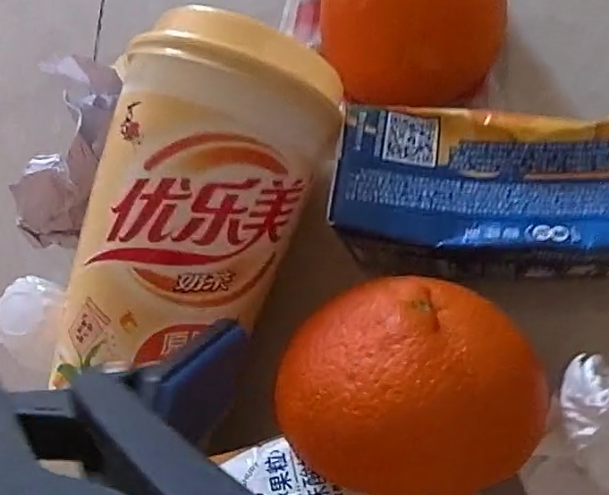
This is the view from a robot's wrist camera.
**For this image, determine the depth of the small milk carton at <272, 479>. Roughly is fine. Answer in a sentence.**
The distance between the lens and the small milk carton at <272, 479> is 166 mm.

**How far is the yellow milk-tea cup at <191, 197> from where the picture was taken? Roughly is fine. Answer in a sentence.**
The yellow milk-tea cup at <191, 197> appears at a camera distance of 187 mm.

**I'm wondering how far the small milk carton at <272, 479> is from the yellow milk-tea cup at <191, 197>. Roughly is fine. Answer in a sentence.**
Taking depth into account, the yellow milk-tea cup at <191, 197> and the small milk carton at <272, 479> are 80 mm apart.

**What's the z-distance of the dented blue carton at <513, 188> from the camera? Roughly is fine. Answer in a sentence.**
The depth at the dented blue carton at <513, 188> is 193 mm.

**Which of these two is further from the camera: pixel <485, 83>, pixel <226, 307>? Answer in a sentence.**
Depth comparison of pixel <485, 83> and pixel <226, 307>: the farther is pixel <485, 83>.

